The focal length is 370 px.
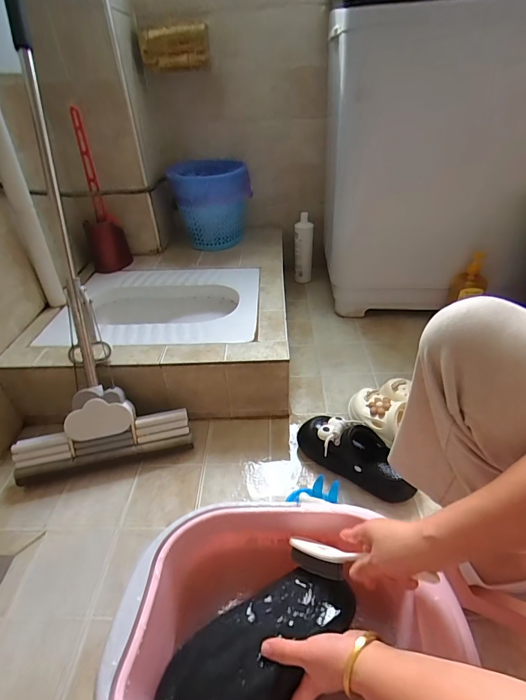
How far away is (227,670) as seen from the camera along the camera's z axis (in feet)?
1.38

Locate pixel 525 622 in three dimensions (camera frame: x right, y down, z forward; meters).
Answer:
(0.380, 0.394, 0.536)

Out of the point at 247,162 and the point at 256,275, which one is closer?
the point at 256,275

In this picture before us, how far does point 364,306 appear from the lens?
49.53 inches

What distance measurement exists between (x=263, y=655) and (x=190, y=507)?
15.25 inches

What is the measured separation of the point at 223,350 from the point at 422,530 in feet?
1.96

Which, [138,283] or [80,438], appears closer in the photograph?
[80,438]

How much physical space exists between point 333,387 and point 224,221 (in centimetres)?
75.6

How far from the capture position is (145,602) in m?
0.45

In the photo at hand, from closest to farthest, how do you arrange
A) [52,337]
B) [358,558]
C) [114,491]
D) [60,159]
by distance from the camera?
[358,558] → [114,491] → [52,337] → [60,159]

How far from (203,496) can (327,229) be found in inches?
47.88

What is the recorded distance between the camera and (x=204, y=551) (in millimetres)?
557

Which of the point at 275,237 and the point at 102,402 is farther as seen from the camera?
the point at 275,237

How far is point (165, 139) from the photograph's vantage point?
139.2cm

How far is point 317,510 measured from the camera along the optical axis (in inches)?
21.07

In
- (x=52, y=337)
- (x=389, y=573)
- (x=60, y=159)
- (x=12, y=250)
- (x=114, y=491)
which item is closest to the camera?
(x=389, y=573)

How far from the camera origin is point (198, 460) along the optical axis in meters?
0.86

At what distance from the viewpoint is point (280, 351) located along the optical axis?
87.8cm

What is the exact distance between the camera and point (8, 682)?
55.4 cm

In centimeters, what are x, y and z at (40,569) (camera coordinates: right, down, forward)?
(-40.9, 40.5, 68.1)

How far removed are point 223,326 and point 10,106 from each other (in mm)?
833

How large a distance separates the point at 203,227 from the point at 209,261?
0.439 feet

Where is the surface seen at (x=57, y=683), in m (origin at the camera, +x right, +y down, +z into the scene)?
(-0.308, 0.501, 0.555)
